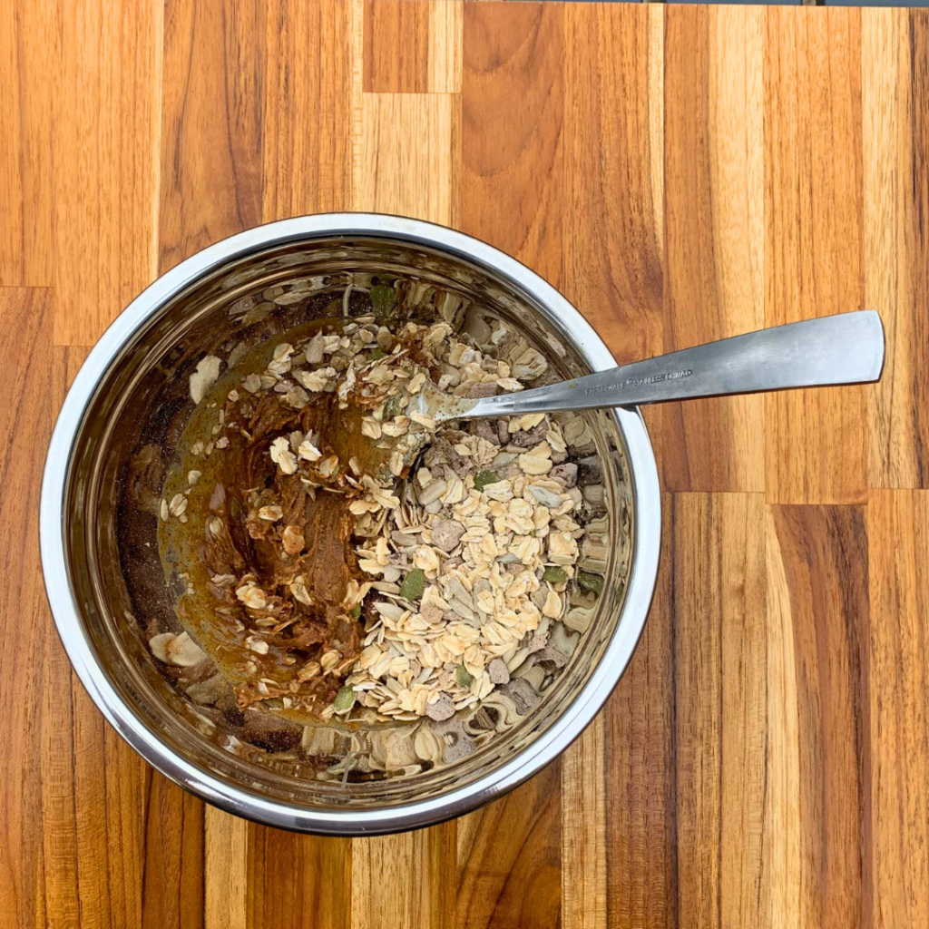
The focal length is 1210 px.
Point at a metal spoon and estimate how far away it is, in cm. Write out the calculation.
Position in the image: (699, 373)
Opposite edges: (414, 410), (882, 343)
Span in pixels = √((882 − 414)² + (410 − 343)²) = 473 px
True span ≈ 14.2 cm
Depth = focal length × true span ÷ span in pixels = 1210 × 14.2 ÷ 473 = 36.3 cm
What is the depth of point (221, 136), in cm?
49.0
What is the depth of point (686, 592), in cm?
49.2
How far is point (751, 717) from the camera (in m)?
0.496
